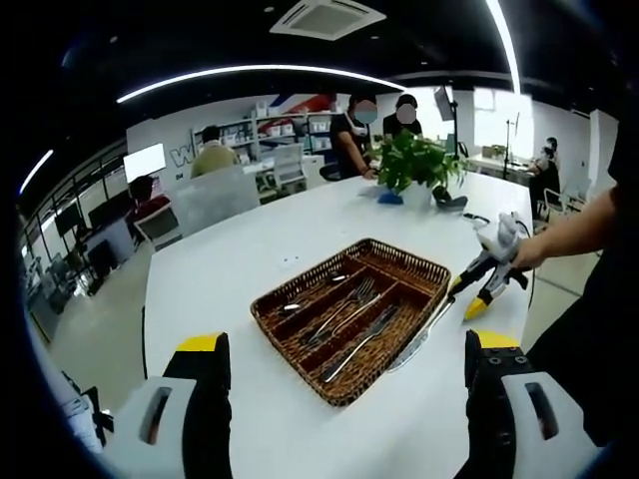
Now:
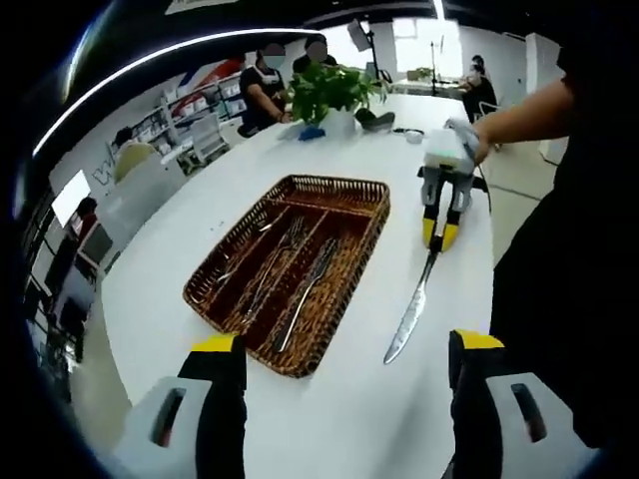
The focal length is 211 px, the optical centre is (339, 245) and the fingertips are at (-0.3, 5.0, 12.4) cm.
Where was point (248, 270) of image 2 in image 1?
[316, 310]
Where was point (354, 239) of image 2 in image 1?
[412, 311]
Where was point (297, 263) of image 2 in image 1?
[361, 318]
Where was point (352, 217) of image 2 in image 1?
[417, 293]
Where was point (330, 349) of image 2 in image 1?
[369, 391]
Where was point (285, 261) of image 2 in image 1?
[350, 312]
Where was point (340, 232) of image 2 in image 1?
[401, 301]
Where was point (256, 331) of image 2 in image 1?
[312, 360]
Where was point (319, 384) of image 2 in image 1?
[352, 416]
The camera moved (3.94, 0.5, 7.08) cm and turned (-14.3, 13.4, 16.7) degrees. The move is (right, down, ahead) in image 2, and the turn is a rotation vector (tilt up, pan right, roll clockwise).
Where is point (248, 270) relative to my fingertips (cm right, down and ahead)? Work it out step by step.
Same point in image 1: (316, 310)
Lens distortion: too large to triangulate
Depth ~ 32.4 cm
Right of the camera ~ -15.1 cm
Down from the camera ~ 4.1 cm
From the fingertips = (right, down, depth) - fingertips = (-15.1, 4.1, 32.4) - (-0.3, 5.0, 12.4) = (-14.8, -0.9, 20.0) cm
Would the fingertips close on that exact spot? no
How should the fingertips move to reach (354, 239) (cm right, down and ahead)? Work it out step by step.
Same point in image 1: (412, 311)
Lens distortion: too large to triangulate
Depth ~ 35.4 cm
Right of the camera = (x - centre x) * depth / focal length = (354 - 339) * 35.4 / 211 = 2.5 cm
Down from the camera = (y - centre y) * depth / focal length = (239 - 245) * 35.4 / 211 = -1.0 cm
From the fingertips = (right, down, depth) - fingertips = (2.5, -1.0, 35.4) - (-0.3, 5.0, 12.4) = (2.8, -6.0, 23.0) cm
Would the fingertips close on that exact spot? no
